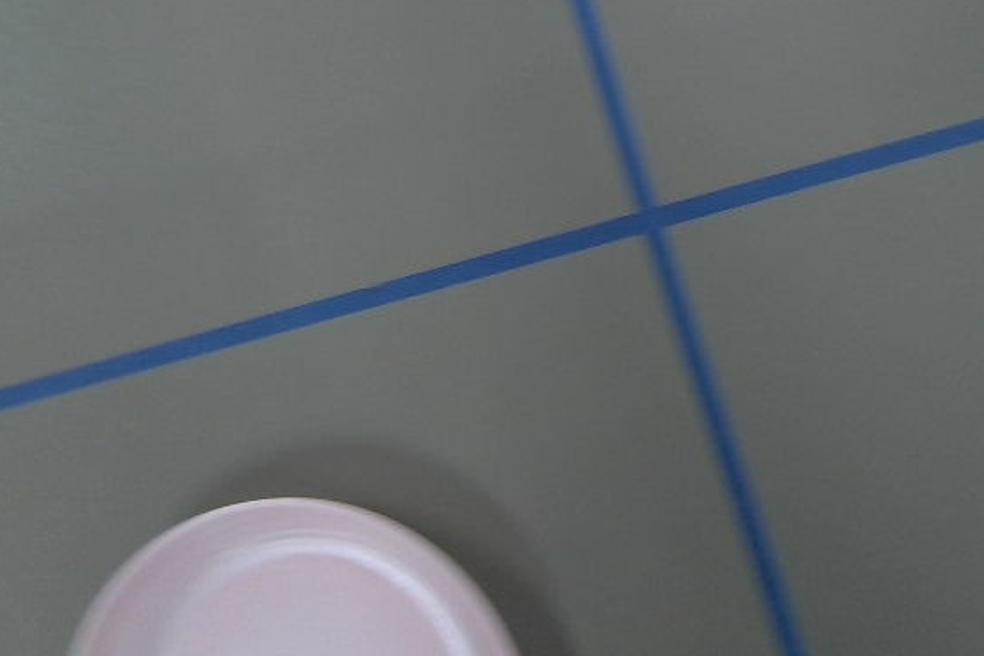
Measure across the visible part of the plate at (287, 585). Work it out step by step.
Actual size ~ 16.0 cm
Opposite edges: (106, 586), (475, 586)
Size in the image = 475 - 106 = 369 px
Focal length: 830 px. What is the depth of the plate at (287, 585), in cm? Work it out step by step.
Depth = focal length * actual size / size in the image = 830 * 16.0 / 369 = 36.0 cm
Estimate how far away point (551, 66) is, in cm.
39.4
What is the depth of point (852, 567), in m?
0.362
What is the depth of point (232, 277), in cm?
39.4
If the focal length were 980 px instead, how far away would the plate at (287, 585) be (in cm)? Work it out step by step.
Depth = focal length * actual size / size in the image = 980 * 16.0 / 369 = 42.5 cm
